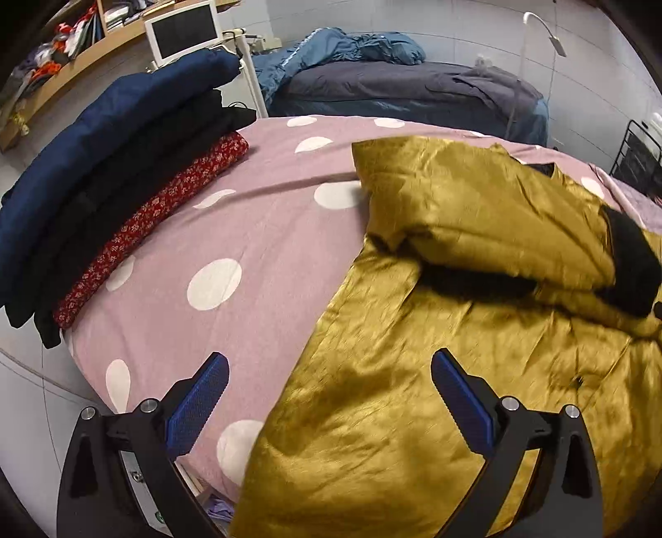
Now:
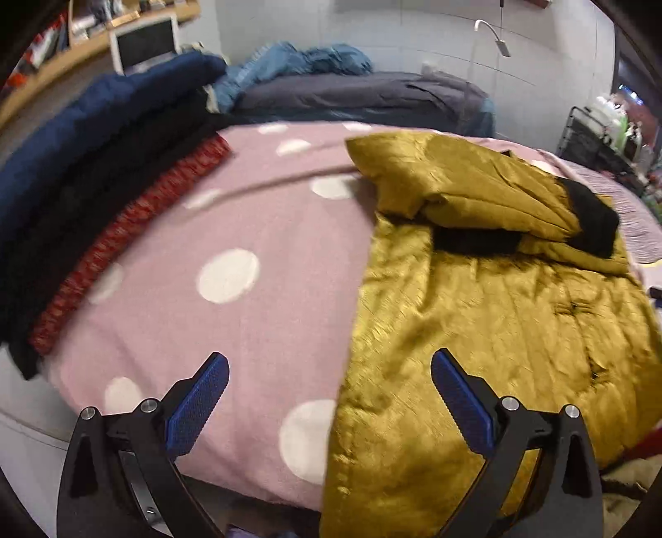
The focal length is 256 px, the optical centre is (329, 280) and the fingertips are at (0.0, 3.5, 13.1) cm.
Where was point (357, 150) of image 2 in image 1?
[360, 157]
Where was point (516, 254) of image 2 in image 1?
[527, 300]
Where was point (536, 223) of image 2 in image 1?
[555, 269]
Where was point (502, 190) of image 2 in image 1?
[518, 222]
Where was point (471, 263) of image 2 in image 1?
[458, 310]
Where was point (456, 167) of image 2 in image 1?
[465, 188]
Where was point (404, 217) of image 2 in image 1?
[387, 246]
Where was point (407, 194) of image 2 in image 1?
[391, 220]
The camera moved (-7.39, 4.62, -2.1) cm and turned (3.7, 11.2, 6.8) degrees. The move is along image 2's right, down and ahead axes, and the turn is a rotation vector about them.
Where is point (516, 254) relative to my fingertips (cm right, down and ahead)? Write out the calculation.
Match in image 1: (527, 300)
Lens distortion: too large to triangulate
Estimated depth ≈ 24.5 cm
Right of the camera ≈ 22.4 cm
Down from the camera ≈ -3.1 cm
From the fingertips = (right, down, depth) - fingertips = (22.4, -3.1, 24.5) - (0.0, 3.5, 13.1) = (22.4, -6.6, 11.4) cm
Would the fingertips close on that exact spot? no
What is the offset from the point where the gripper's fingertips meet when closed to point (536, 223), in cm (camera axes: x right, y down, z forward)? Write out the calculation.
Match in image 1: (555, 269)
Lens distortion: too large to triangulate
Estimated depth ≈ 20.9 cm
Right of the camera ≈ 22.9 cm
Down from the camera ≈ -6.3 cm
From the fingertips = (right, down, depth) - fingertips = (22.9, -6.3, 20.9) - (0.0, 3.5, 13.1) = (22.9, -9.8, 7.8) cm
Would the fingertips close on that exact spot? no
